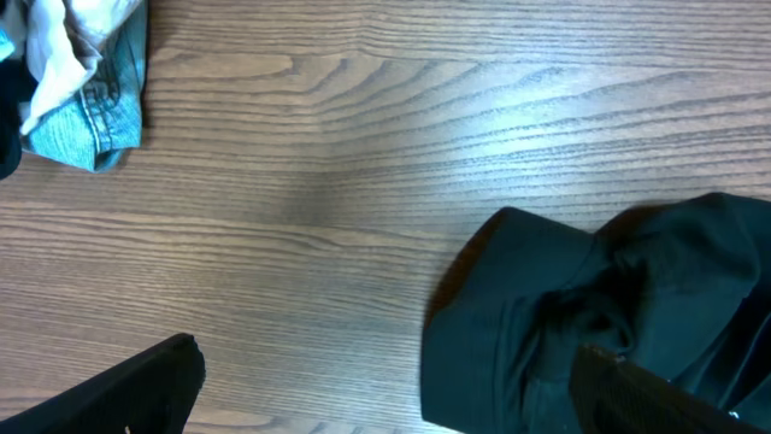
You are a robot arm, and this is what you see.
Input: What left-right shift would put the TCP in line with the fabric at <89, 128>? (Unit: centimeters)
Output: Left by 19.2 cm
Input: what's the forward distance to the fabric at <89, 128> from the fingertips along the tool axis
(Unit: centimeters)
Output: 17.9 cm
